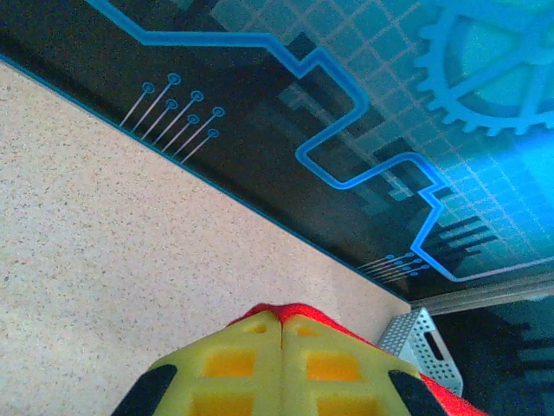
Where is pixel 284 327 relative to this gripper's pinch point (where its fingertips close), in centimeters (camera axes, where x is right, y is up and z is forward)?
(0.0, 0.6, -1.3)

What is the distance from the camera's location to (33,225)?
1.239ft

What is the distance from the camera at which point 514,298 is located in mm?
802

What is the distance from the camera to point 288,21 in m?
0.377

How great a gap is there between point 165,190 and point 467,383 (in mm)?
834

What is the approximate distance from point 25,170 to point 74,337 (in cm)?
20.3

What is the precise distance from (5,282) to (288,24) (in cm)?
40.8

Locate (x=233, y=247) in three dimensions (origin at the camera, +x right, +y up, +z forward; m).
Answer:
(-0.074, -0.067, 0.573)

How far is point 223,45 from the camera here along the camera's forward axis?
406 mm

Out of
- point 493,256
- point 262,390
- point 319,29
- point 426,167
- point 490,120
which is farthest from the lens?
point 493,256

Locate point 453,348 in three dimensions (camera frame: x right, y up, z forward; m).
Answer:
(0.460, -0.369, 0.872)

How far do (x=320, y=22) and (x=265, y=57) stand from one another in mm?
78

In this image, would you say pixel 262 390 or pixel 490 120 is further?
pixel 490 120

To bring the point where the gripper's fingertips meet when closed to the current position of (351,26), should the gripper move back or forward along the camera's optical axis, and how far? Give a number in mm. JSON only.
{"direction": "forward", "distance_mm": 282}

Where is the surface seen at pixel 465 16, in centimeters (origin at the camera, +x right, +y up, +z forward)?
(20.2, 20.4, 35.8)

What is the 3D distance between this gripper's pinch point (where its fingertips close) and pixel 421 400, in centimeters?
4.5

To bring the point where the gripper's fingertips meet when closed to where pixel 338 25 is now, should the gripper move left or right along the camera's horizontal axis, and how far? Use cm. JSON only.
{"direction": "right", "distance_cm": 6.7}

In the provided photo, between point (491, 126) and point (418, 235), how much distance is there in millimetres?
286

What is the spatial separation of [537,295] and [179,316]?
80.5cm

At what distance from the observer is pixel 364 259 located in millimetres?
798

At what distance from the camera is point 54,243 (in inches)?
15.19

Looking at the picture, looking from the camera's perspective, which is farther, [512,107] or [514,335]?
[514,335]

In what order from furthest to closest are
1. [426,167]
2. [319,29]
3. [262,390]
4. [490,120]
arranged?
[426,167] → [490,120] → [319,29] → [262,390]

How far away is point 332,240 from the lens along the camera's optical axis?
74.2 centimetres

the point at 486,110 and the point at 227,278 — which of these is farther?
the point at 227,278

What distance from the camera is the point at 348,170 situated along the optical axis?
562 mm

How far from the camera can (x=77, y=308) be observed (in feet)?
1.239
